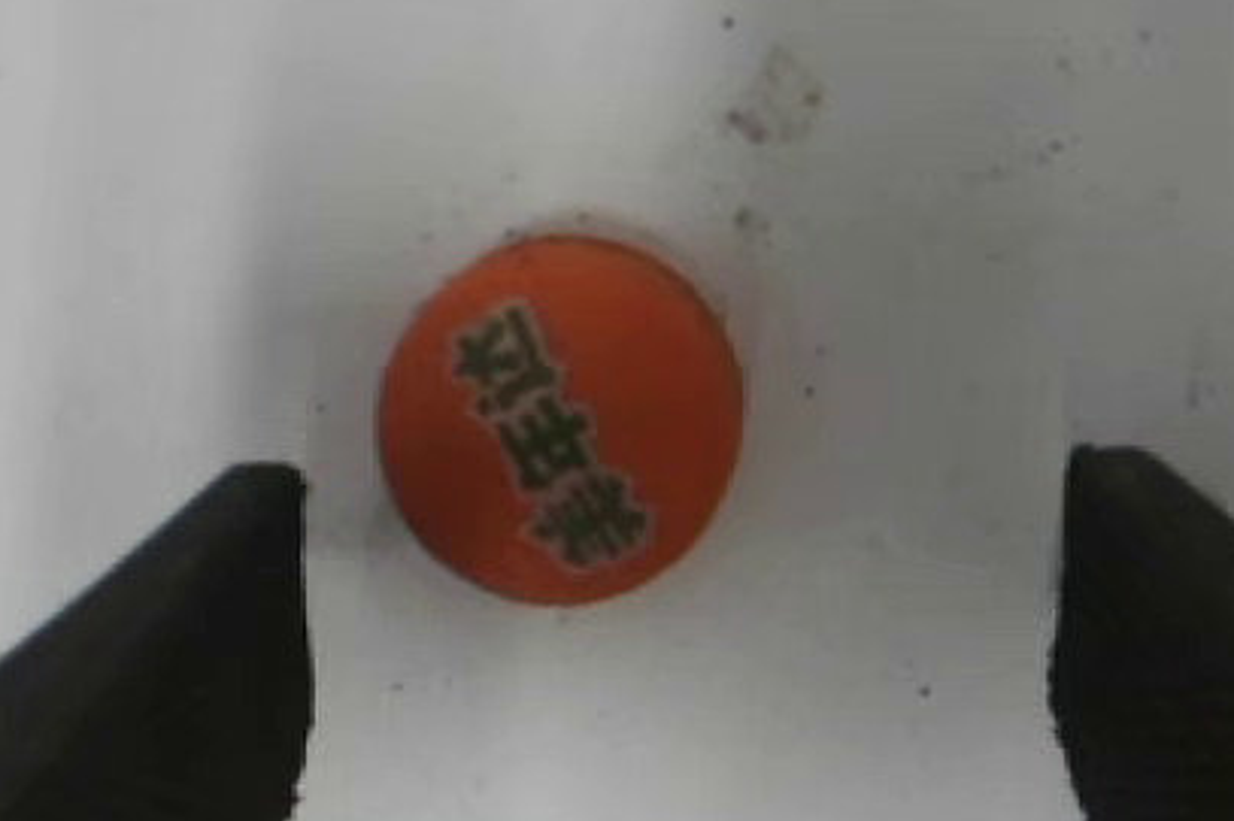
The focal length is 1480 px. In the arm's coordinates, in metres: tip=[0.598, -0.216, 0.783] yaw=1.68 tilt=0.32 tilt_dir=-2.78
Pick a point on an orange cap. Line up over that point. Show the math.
Orange cap: at (559, 416)
Where the gripper would land: (687, 575)
Error right in the image ~ -0.009 m
Error up in the image ~ 0.014 m
Image right, in the arm's axes = (cos(yaw), sin(yaw)) = (cos(1.68), sin(1.68)) = (-0.109, 0.994)
Image up, in the arm's axes = (-sin(yaw), cos(yaw)) = (-0.994, -0.109)
Move = error right * image right + error up * image up = -0.009 * (-0.109, 0.994) + 0.014 * (-0.994, -0.109) = (-0.013, -0.010) m
New position = tip + move = (0.598, -0.216) + (-0.013, -0.010) = (0.585, -0.226) m
Distance to move = sqrt((-0.013)**2 + (-0.010)**2) = 0.016 m
Already lined up (within 0.02 m)? 0.016 < 0.02, so yes
